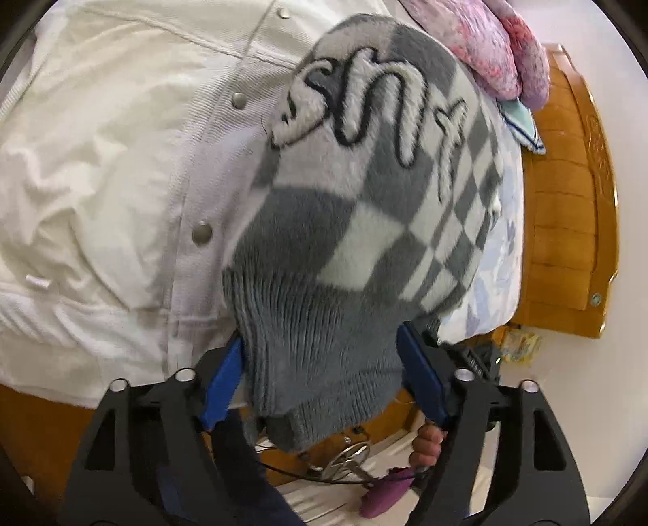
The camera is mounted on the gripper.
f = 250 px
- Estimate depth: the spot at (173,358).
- 144 millimeters
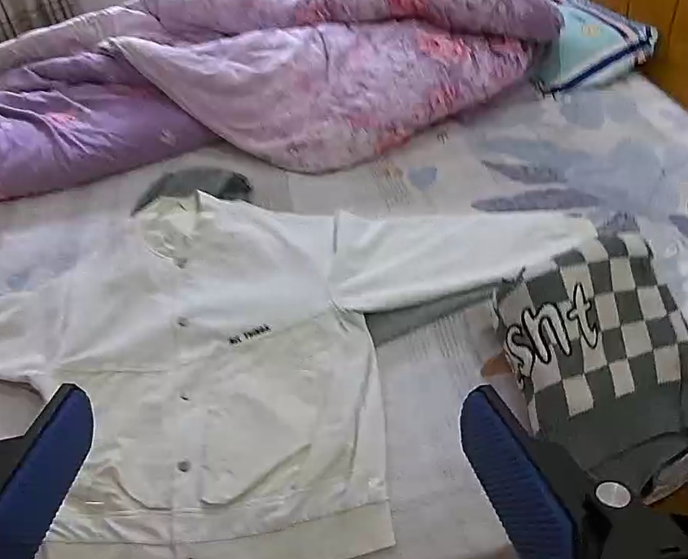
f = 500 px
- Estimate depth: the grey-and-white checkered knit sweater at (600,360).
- 584 millimeters
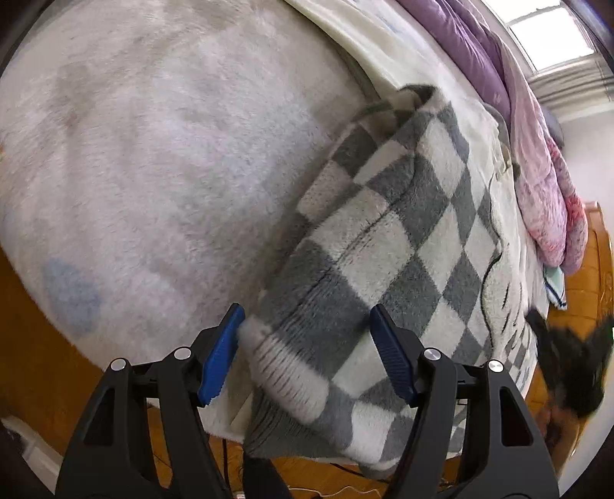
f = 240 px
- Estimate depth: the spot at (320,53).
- 198 millimeters
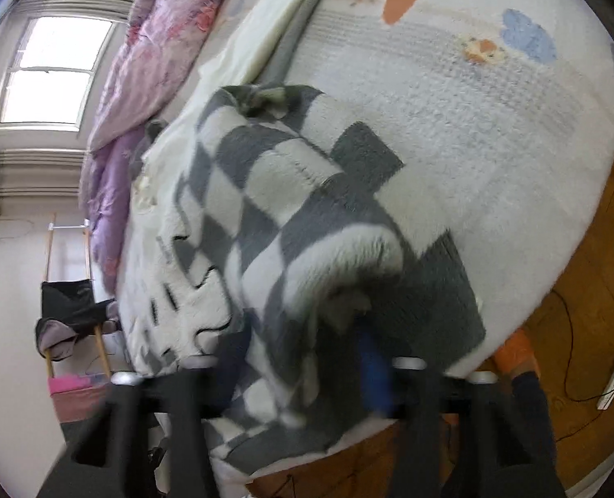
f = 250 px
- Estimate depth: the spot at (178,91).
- 500 millimeters
